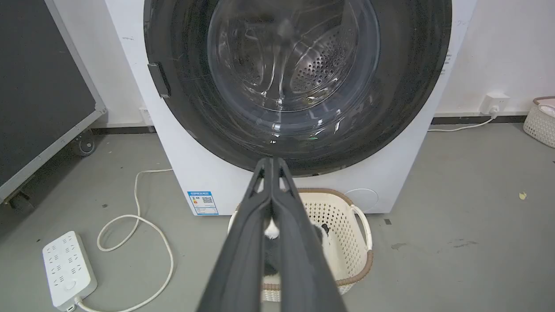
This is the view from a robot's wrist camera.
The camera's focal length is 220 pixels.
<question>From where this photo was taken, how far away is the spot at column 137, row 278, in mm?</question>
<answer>about 568 mm</answer>
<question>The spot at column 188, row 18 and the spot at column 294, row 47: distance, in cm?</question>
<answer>about 19 cm</answer>
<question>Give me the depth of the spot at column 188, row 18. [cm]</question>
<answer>about 34 cm</answer>
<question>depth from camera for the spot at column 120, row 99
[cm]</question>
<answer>about 104 cm</answer>
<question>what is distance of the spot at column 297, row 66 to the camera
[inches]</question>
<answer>about 17 in</answer>
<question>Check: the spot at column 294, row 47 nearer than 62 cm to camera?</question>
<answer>yes</answer>
